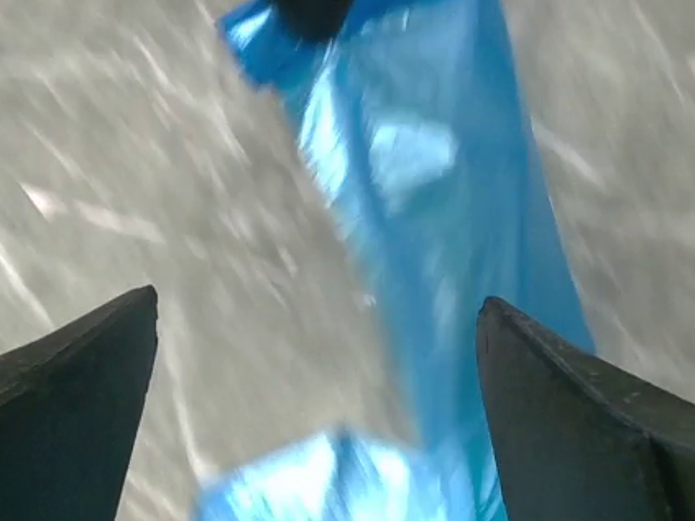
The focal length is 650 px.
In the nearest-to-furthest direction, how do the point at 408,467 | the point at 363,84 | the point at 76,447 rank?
the point at 76,447, the point at 363,84, the point at 408,467

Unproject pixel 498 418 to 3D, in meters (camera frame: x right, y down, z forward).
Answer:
(0.031, 0.032, 0.133)

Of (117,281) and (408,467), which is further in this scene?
(117,281)

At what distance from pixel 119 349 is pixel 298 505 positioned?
241 mm

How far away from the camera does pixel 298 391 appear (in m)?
0.349

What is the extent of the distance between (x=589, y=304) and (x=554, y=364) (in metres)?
0.246

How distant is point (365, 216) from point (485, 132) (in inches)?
2.16

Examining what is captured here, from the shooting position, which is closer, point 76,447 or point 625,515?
point 625,515

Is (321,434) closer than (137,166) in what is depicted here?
Yes

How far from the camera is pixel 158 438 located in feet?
1.173

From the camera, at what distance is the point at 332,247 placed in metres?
0.357

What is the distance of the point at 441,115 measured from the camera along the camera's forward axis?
0.767 ft

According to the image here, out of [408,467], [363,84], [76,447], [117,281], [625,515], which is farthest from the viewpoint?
[117,281]

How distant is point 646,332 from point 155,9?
1.128 feet

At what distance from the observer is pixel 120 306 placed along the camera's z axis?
0.133 m

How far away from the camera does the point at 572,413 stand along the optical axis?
3.59 inches

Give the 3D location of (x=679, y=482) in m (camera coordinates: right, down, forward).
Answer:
(0.032, 0.021, 0.063)

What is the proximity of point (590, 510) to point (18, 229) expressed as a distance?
1.278 feet

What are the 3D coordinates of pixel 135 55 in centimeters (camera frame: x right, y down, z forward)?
(-13.3, -12.9, 39.7)

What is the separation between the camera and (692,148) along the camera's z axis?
1.093ft

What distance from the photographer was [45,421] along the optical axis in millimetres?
96

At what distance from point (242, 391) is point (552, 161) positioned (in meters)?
0.209

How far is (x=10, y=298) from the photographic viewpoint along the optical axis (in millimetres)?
386
